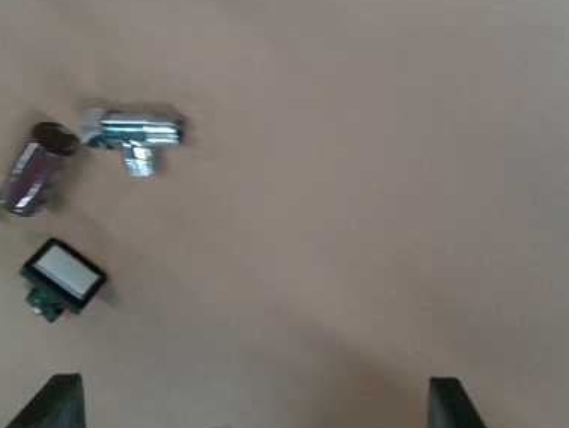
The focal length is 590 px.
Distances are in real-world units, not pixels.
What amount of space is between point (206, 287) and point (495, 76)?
233 millimetres

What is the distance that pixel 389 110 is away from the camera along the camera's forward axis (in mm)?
320

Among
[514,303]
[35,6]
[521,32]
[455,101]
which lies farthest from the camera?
[514,303]

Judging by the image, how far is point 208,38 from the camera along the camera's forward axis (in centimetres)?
32.2

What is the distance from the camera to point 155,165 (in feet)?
1.210

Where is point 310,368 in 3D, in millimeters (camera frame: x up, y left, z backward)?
(-111, -19, -427)

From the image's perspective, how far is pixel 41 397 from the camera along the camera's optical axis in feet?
0.453

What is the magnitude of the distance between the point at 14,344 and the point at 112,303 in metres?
0.112

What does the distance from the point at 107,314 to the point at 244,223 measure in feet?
0.474

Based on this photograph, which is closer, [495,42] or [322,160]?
[495,42]

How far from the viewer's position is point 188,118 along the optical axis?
1.143ft

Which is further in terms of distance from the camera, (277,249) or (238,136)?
(277,249)

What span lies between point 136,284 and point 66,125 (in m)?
0.123

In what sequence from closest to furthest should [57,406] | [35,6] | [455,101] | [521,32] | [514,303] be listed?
1. [57,406]
2. [521,32]
3. [455,101]
4. [35,6]
5. [514,303]

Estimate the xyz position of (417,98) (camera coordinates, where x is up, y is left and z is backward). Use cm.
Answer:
(6.3, -7.2, -31.3)

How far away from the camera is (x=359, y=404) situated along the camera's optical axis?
43.4cm

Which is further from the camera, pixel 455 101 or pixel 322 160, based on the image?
pixel 322 160

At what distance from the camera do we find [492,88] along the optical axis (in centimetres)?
30.2

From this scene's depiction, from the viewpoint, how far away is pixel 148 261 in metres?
0.410

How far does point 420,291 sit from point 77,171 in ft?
0.777

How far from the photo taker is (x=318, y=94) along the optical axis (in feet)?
1.064

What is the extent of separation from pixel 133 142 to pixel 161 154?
0.075ft

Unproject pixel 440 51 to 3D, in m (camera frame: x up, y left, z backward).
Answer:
(0.084, -0.081, -0.298)
